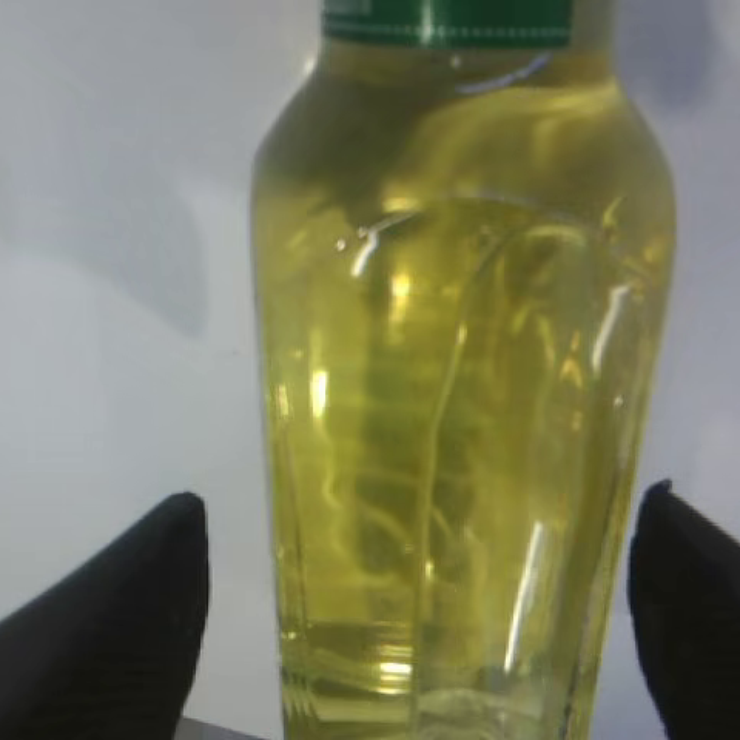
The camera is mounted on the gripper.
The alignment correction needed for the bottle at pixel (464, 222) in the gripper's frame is 0.9 cm right and 4.2 cm up.
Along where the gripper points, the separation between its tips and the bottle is 4.4 cm.
